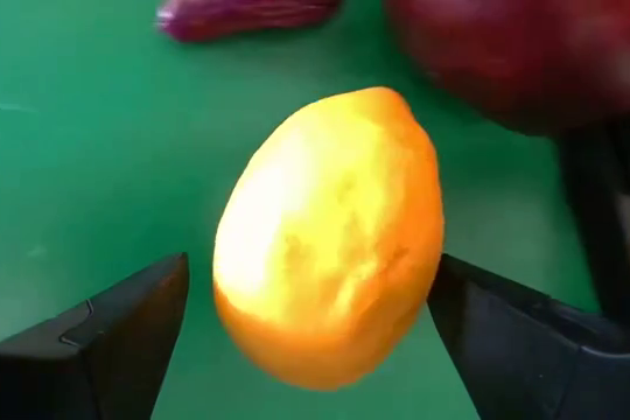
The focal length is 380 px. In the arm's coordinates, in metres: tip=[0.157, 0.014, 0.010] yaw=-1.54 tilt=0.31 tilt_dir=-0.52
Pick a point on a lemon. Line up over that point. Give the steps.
Lemon: pixel (327, 239)
Going straight down, the gripper lands at: (317, 274)
Gap right in the picture ~ -0.006 m, after correcting for the viewing angle (in raw pixels, the point is right of the landing spot)
Gap up in the picture ~ 0.015 m
Picture right, in the arm's axes = (cos(yaw), sin(yaw)) = (cos(-1.54), sin(-1.54)) = (0.031, -1.000)
Picture up, in the arm's axes = (-sin(yaw), cos(yaw)) = (1.000, 0.031)
Move = gap right * picture right + gap up * picture up = -0.006 * (0.031, -1.000) + 0.015 * (1.000, 0.031) = (0.015, 0.006) m
New position = tip + move = (0.157, 0.014) + (0.015, 0.006) = (0.172, 0.020) m
Length of the move = sqrt(0.015**2 + 0.006**2) = 0.016 m
Lined up already (within 0.02 m)? 0.016 < 0.02, so yes
